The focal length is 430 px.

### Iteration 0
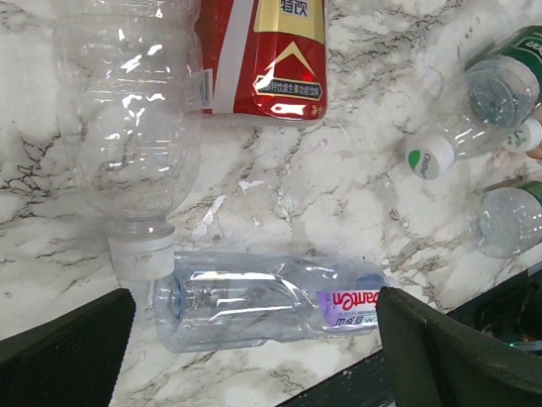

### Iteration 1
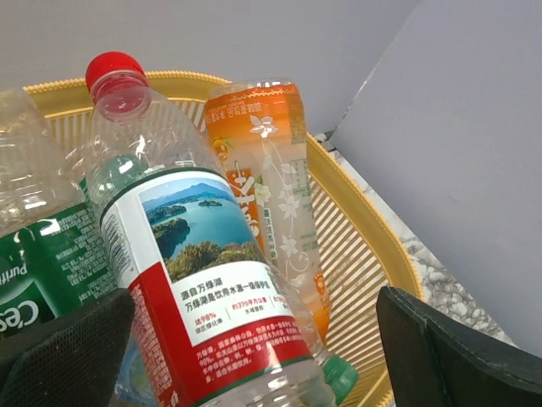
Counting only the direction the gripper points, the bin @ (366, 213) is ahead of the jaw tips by twelve centimetres.
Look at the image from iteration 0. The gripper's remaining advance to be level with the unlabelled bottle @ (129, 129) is eleven centimetres.
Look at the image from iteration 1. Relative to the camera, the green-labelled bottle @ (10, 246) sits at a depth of seventeen centimetres.
